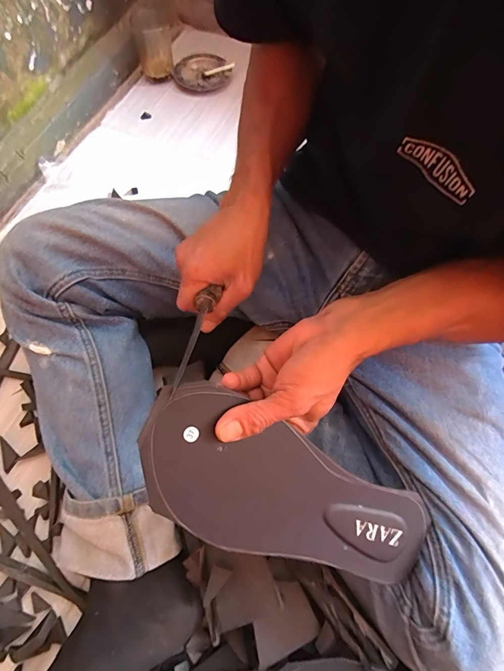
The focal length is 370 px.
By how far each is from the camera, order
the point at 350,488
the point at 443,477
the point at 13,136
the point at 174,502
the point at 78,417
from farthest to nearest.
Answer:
the point at 13,136
the point at 78,417
the point at 443,477
the point at 350,488
the point at 174,502

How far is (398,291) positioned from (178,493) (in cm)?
22.8

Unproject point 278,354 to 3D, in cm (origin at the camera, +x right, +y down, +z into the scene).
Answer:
(2.1, 1.5, 29.9)

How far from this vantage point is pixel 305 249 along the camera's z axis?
42.2 cm

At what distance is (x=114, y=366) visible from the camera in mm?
388

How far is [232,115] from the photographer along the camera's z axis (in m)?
0.73

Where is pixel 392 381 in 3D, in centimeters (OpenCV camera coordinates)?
(14.4, 4.7, 37.7)

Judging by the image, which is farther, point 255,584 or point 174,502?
point 255,584

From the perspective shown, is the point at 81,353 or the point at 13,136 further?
the point at 13,136

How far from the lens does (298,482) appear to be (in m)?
0.29

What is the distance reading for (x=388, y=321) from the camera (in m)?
0.28

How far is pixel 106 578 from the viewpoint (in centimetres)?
35.1

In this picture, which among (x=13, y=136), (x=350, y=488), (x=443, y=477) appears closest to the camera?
(x=350, y=488)

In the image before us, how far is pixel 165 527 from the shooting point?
1.234ft

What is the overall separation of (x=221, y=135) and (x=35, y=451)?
0.62 m

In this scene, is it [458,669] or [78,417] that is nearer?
[458,669]

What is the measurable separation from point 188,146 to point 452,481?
0.68 metres

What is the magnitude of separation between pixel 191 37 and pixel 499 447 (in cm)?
98.3

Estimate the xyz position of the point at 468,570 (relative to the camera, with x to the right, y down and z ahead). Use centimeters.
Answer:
(17.3, 18.8, 29.4)

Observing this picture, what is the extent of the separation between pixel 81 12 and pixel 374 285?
0.74 m

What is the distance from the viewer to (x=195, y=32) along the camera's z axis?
82.6 cm

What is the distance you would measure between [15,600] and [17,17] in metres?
0.80

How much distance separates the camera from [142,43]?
715 mm
